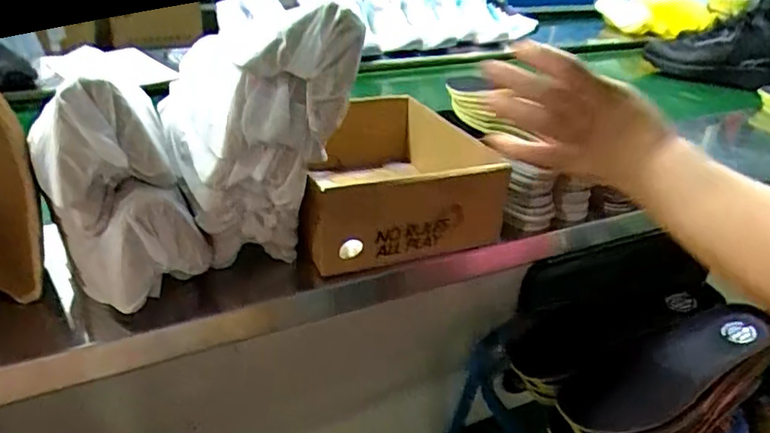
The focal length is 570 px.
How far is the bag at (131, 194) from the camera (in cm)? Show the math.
Opposite edges: (70, 78), (156, 297)
True size ≈ 19.9 cm
Size in pixels = √((156 - 70)² + (297 - 78)²) = 235 px
Depth = focal length · true size / size in pixels = 570 · 19.9 / 235 = 48.3 cm
